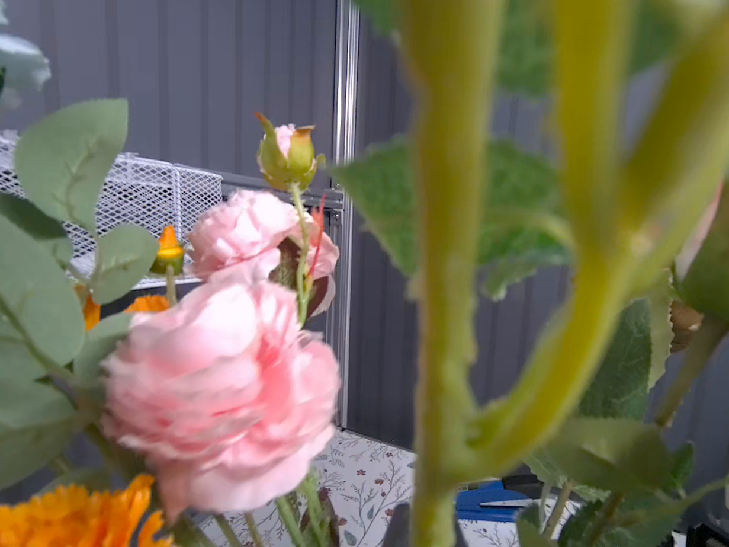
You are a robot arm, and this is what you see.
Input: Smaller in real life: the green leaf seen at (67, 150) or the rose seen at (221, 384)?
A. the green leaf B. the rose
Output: A
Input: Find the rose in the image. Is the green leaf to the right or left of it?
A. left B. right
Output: A
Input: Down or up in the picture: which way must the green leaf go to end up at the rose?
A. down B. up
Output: A
